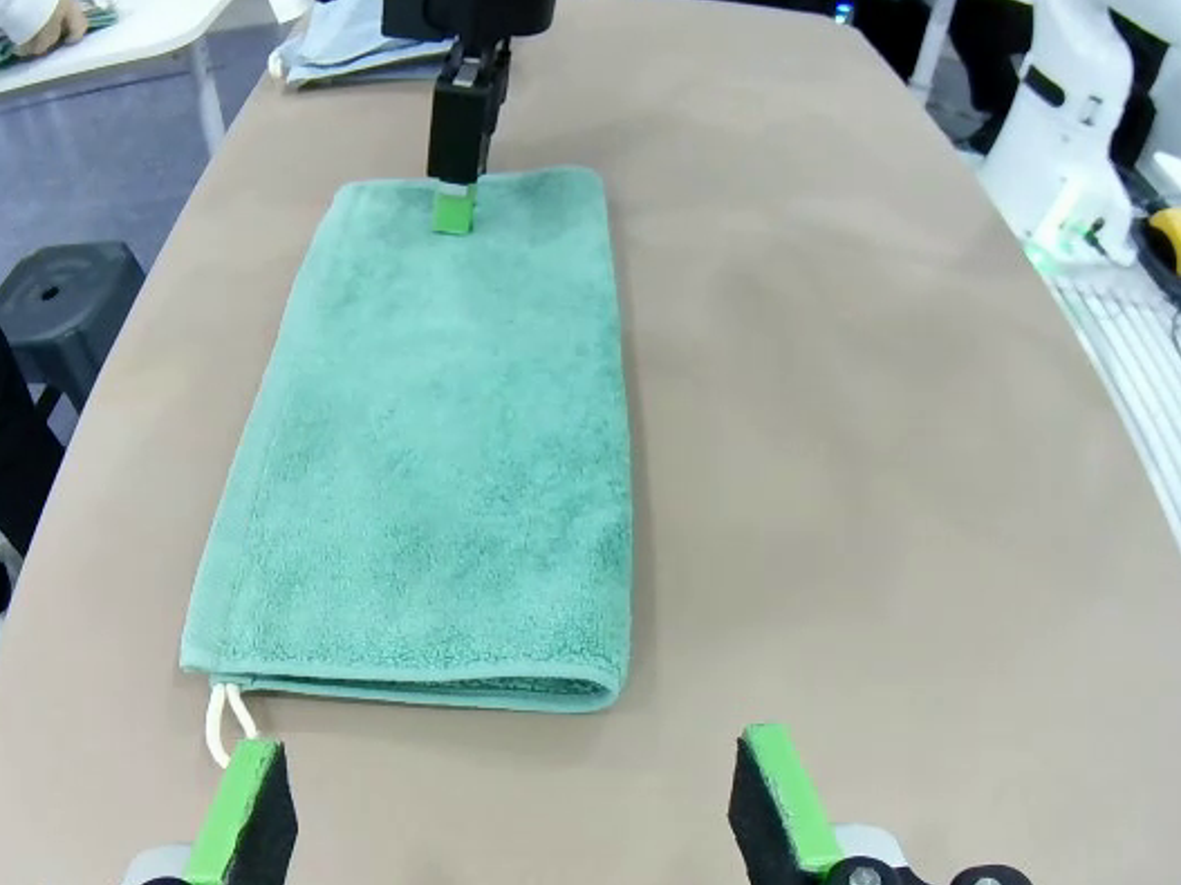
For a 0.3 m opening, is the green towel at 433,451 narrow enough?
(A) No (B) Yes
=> (B)
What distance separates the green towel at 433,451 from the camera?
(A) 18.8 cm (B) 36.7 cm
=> (B)
